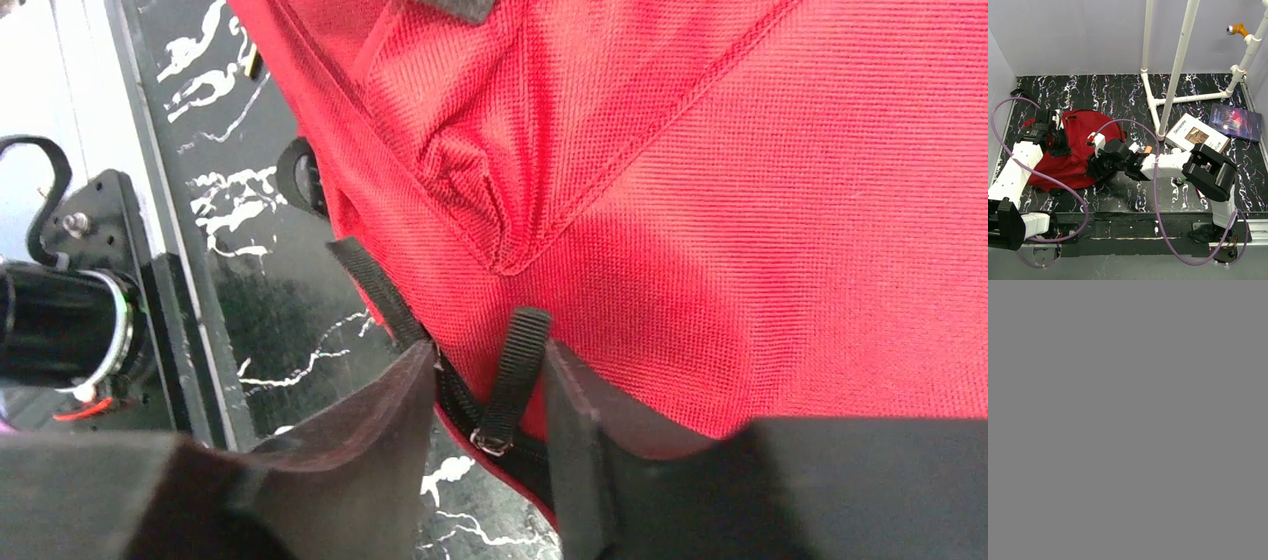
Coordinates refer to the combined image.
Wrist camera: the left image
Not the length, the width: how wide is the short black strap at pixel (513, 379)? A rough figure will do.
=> 1 centimeter
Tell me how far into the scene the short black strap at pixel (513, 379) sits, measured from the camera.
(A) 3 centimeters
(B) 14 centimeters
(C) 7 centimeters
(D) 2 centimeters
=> B
